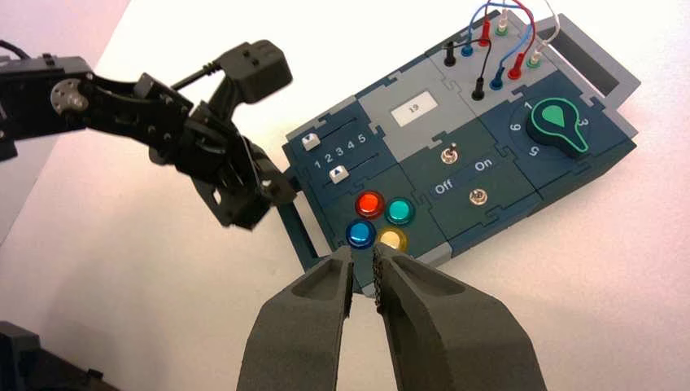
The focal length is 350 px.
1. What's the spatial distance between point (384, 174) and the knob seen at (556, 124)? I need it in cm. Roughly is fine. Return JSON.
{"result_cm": 17}
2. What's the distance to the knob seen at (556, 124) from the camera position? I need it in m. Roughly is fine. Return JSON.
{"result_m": 0.33}
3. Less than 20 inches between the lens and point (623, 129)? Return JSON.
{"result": true}
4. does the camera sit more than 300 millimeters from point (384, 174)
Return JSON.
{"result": true}
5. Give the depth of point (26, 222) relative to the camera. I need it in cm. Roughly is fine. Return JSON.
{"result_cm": 64}
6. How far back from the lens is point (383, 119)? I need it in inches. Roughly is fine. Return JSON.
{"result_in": 16}
